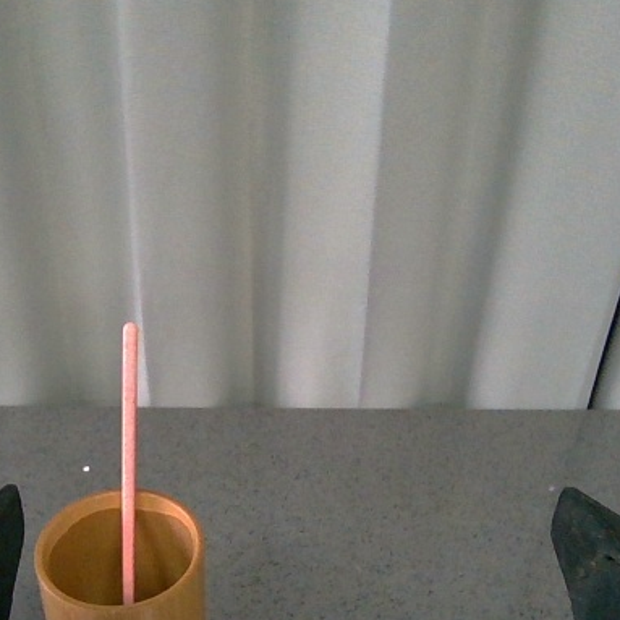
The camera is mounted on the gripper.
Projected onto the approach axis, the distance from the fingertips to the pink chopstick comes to 22 centimetres.
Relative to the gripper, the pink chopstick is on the left.
